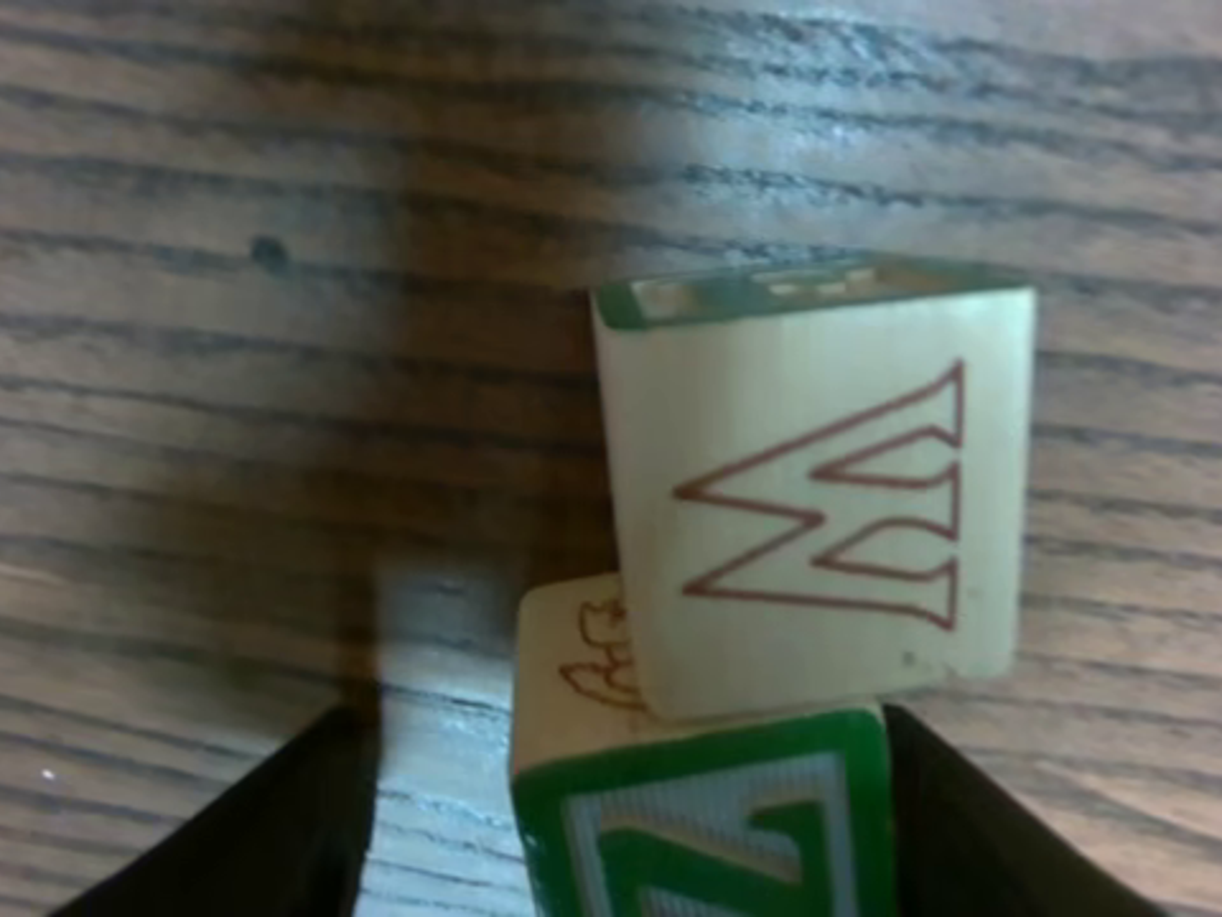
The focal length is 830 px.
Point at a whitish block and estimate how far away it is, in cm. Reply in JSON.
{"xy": [818, 385], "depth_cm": 5.6}
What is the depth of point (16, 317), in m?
0.081
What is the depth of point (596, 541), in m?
0.091
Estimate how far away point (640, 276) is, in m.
0.083
